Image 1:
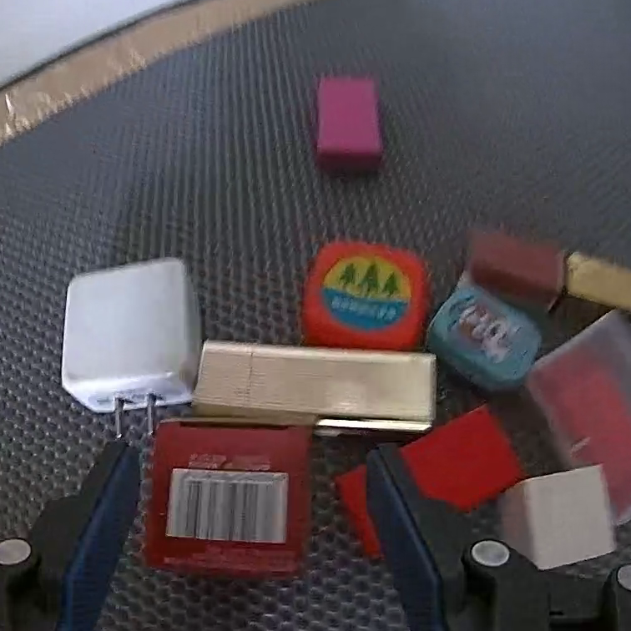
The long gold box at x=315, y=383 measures twenty-seven millimetres across.
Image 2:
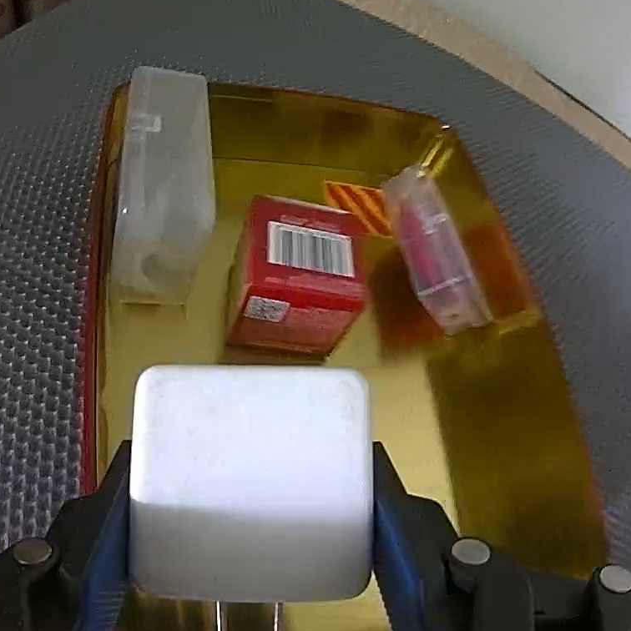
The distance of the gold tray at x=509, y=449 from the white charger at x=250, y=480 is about one hundred fifty-six millimetres.
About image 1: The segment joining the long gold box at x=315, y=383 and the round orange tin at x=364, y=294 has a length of forty millimetres.
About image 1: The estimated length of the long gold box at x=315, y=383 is eighty-two millimetres.
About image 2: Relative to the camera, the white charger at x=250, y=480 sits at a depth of ninety-one millimetres.
